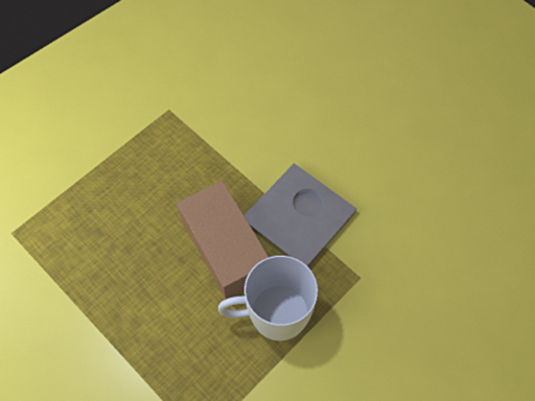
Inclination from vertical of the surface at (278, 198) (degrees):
90°
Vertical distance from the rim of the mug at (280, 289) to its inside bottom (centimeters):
10 cm
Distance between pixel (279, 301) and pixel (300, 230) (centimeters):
12 cm
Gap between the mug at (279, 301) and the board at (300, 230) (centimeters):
3 cm
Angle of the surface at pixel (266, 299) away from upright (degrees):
90°
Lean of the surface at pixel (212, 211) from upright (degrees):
90°
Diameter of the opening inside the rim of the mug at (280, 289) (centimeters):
9 cm
